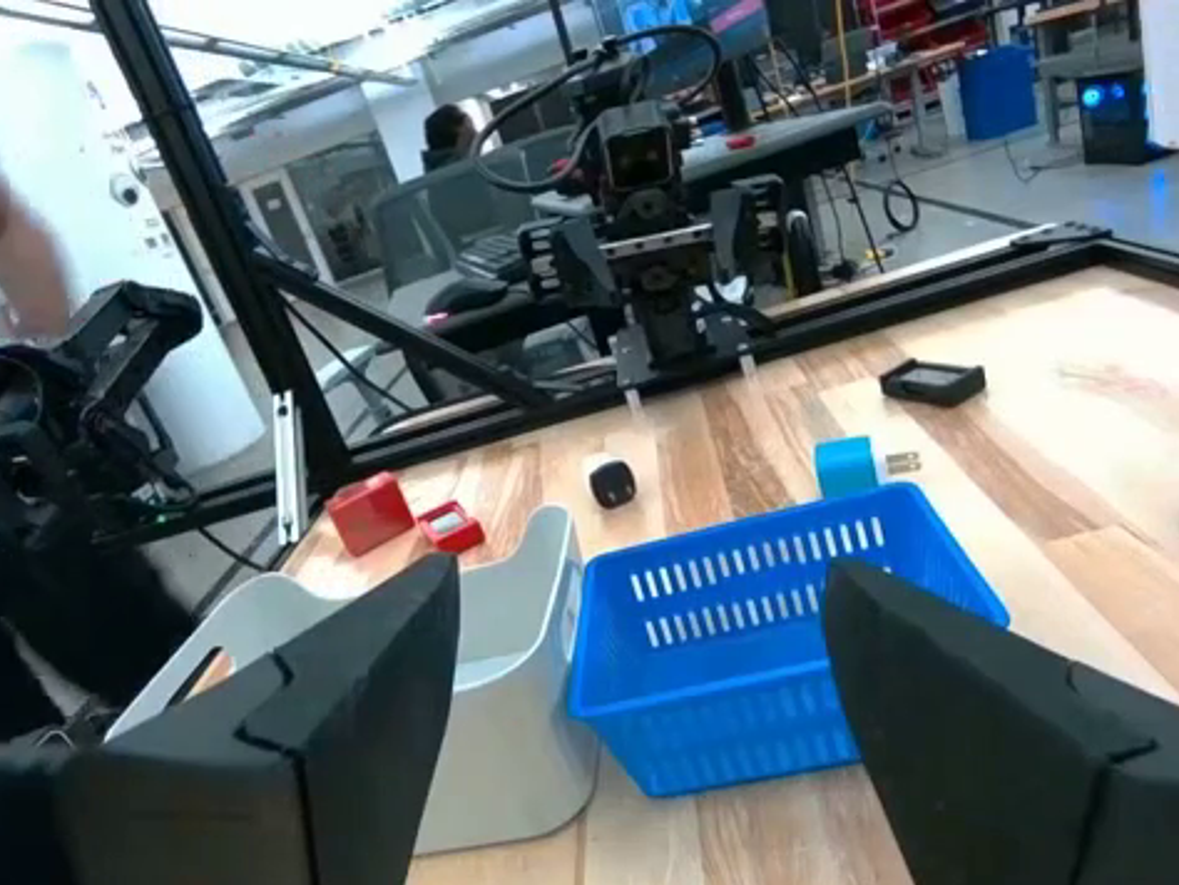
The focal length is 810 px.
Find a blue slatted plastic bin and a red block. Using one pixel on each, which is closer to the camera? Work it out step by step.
Blue slatted plastic bin: pixel (712, 709), depth ≈ 28.9 cm
Red block: pixel (371, 513), depth ≈ 63.4 cm
Depths: 28.9 < 63.4
Closer: blue slatted plastic bin
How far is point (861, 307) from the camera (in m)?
0.75
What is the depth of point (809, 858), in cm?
27.1
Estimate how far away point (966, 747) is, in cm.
7.4
